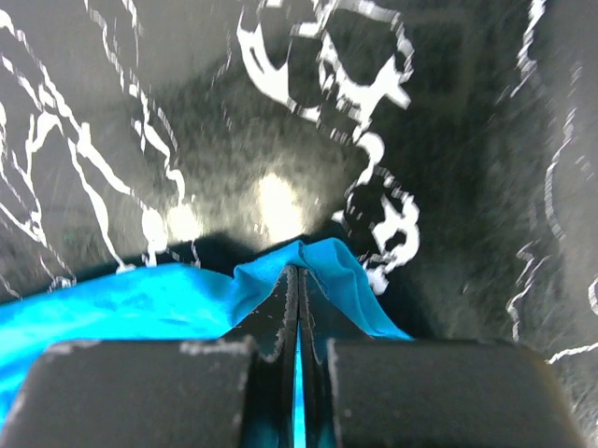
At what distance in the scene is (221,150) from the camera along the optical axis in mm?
140

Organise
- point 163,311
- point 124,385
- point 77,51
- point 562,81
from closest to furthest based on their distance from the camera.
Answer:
point 124,385 → point 562,81 → point 77,51 → point 163,311

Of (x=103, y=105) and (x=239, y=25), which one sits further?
(x=103, y=105)

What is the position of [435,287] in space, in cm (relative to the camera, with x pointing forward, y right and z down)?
(14.0, 5.1, 2.3)

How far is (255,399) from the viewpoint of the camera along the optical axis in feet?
0.135

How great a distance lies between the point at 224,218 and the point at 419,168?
7.9 centimetres

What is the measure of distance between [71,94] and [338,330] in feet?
0.469

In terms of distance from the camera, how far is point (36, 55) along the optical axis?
0.144 metres

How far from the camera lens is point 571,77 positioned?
0.102m

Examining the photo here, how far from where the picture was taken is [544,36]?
10.0cm

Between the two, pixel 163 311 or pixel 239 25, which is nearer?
pixel 239 25

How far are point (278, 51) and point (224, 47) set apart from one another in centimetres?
1.9

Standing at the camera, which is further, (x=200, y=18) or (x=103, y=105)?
(x=103, y=105)

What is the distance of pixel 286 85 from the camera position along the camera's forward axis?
0.124m

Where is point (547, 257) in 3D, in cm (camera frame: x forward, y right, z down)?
(12.4, 8.4, 1.0)

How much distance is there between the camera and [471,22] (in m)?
0.103

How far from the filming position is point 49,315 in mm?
188

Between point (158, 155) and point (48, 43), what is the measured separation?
0.059m

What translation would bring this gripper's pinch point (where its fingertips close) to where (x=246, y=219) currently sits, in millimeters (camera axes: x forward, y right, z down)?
(0, -21, -23)

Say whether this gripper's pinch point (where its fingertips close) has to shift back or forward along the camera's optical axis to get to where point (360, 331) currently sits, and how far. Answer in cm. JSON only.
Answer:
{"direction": "back", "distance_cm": 6.4}

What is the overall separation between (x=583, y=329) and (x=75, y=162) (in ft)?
0.707

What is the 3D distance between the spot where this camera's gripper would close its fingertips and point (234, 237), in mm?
31

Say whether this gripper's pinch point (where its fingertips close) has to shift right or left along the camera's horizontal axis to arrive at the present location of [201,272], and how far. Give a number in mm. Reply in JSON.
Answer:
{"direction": "left", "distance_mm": 43}

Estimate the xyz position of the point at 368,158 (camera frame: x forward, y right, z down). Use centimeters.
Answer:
(12.7, 2.3, -2.4)

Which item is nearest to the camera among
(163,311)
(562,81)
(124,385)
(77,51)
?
(124,385)

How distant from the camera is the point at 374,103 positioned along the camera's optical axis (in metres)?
0.119
